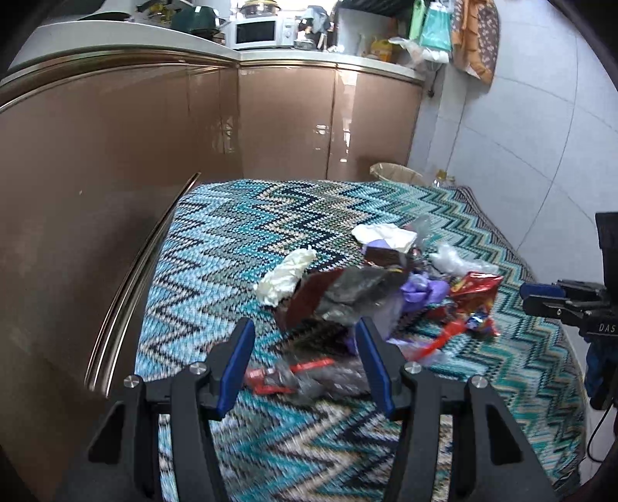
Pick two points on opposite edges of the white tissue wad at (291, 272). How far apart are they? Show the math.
True span ≈ 7.4 cm
Edges: (259, 301), (315, 252)
Span in the image = sqrt((315 - 259)^2 + (301 - 252)^2) = 74 px
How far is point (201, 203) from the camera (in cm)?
34.5
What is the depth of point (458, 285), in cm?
21.3
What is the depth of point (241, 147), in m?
1.080
